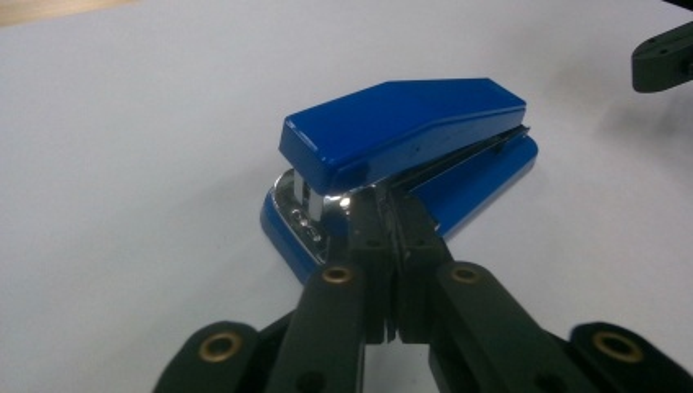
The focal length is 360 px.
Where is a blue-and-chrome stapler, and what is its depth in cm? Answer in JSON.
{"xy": [424, 136], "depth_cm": 9.4}
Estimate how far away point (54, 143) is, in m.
0.157
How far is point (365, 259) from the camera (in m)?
0.076
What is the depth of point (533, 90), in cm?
22.8
